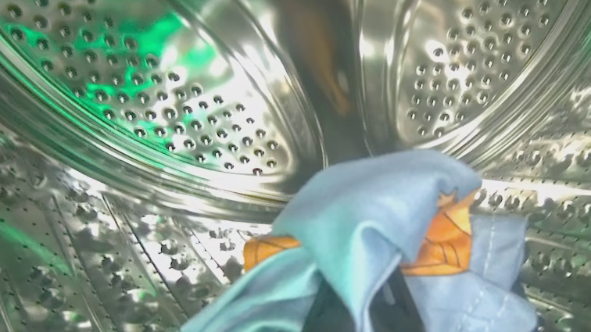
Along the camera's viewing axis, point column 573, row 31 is 24 centimeters out.
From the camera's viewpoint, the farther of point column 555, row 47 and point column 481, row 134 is point column 481, row 134.
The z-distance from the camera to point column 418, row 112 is 30 centimeters.
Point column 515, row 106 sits 28 centimeters from the camera.
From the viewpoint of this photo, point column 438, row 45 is 28 centimeters away.
